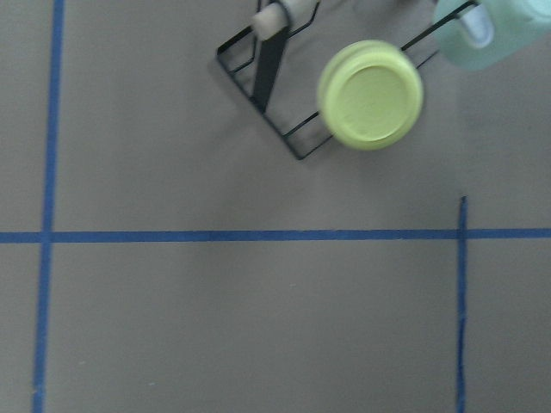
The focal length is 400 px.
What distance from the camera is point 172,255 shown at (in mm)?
378

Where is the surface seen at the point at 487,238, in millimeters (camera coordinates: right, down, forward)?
(219, 31, 414)

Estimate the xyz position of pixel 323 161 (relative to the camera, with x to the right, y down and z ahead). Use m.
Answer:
(0.047, -0.047, 0.398)

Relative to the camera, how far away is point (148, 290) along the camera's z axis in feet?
1.230

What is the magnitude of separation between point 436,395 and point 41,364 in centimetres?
37.8

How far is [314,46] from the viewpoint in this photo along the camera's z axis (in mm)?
400

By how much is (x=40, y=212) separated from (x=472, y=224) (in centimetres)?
42.1

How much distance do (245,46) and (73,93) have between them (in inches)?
6.63

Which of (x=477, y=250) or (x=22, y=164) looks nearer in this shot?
(x=22, y=164)

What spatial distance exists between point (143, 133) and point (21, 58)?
0.429 feet

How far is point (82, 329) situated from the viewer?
36.7 cm

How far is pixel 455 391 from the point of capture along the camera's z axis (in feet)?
1.326

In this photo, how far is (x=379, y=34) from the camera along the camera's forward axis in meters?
0.409

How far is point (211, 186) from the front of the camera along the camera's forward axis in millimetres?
385

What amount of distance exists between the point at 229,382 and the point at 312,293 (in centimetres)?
11.5

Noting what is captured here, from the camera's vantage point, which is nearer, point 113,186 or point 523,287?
point 113,186

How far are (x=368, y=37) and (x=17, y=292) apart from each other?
41.6 cm

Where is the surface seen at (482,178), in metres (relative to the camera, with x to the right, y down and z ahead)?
(0.215, -0.032, 0.416)

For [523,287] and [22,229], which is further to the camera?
[523,287]

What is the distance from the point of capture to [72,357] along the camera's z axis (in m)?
0.365

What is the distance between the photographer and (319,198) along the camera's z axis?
1.299 feet
